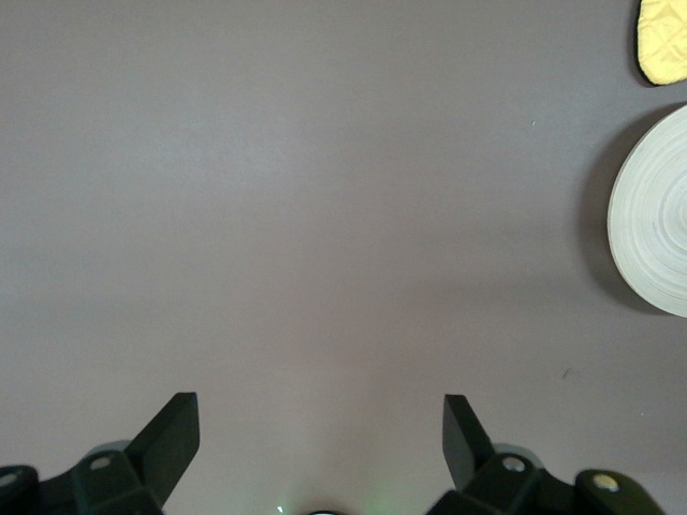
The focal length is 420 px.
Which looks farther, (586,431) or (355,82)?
(586,431)

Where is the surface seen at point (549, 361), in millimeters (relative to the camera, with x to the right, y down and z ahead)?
(311, 152, 635)

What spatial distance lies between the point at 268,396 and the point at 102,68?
54.6cm

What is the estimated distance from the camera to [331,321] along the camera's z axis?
2.097ft

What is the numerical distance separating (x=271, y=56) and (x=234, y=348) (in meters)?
0.435

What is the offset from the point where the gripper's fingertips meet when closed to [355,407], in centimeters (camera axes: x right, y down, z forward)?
(2.5, 17.0, 50.0)

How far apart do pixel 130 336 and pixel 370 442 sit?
16.65 inches

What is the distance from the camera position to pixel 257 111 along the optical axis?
0.587 m

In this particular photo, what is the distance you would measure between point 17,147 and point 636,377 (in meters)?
0.997

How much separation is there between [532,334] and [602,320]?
10.5 centimetres

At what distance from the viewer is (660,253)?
577mm

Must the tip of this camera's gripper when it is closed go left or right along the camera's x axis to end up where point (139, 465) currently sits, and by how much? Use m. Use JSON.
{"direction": "left", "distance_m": 0.047}

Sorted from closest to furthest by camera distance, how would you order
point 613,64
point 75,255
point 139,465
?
1. point 139,465
2. point 613,64
3. point 75,255

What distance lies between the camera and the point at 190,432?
5.71 inches

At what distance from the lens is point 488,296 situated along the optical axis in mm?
621

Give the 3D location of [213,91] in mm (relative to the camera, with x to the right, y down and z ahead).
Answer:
(-189, -241, 585)

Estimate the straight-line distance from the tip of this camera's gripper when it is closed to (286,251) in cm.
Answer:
47.1

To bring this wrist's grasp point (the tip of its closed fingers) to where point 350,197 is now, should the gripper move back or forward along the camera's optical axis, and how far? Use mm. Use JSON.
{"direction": "forward", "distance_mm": 439}

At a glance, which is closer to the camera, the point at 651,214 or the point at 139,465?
the point at 139,465

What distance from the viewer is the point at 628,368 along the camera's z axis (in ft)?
2.075

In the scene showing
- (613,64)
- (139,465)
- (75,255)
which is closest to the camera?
(139,465)

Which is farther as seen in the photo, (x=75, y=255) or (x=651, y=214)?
(x=75, y=255)

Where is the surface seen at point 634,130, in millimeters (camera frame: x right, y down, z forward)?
(398, -182, 570)

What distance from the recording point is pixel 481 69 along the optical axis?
1.849 feet

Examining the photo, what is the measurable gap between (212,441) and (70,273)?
13.89 inches

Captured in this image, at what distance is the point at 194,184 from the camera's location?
610 millimetres

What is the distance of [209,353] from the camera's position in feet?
2.162
